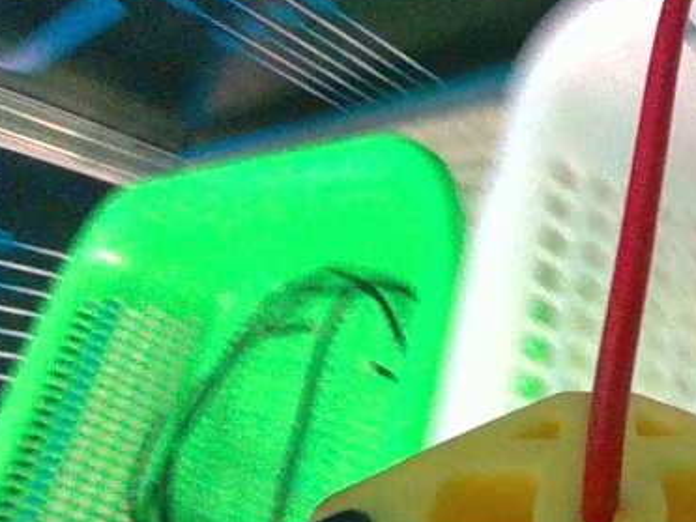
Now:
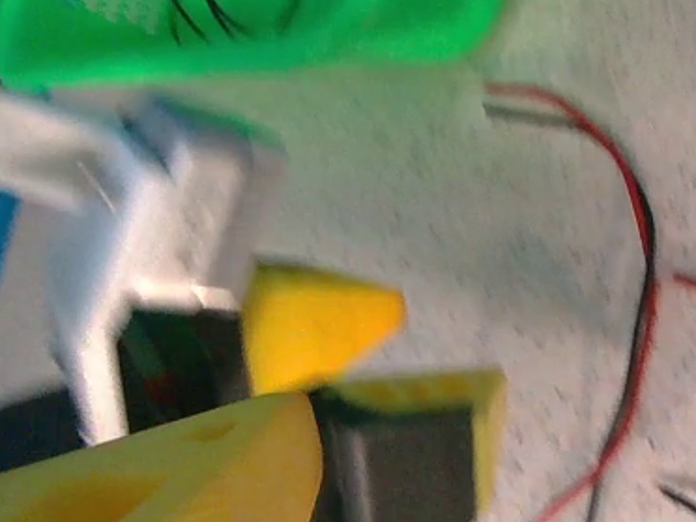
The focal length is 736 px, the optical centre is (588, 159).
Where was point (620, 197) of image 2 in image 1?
out of view
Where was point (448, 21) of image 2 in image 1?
out of view
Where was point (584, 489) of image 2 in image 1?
out of view
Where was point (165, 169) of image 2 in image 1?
out of view
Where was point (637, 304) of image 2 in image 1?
out of view
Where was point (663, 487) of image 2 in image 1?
out of view
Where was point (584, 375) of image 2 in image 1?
out of view
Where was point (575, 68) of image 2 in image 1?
out of view
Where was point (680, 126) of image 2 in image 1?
out of view
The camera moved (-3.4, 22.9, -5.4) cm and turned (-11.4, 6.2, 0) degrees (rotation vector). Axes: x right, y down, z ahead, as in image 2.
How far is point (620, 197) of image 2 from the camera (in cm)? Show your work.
In image 1: out of view, so can't triangulate
Estimated depth ≈ 29.6 cm
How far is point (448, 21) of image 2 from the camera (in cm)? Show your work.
In image 1: out of view, so can't triangulate
Estimated depth ≈ 31.8 cm
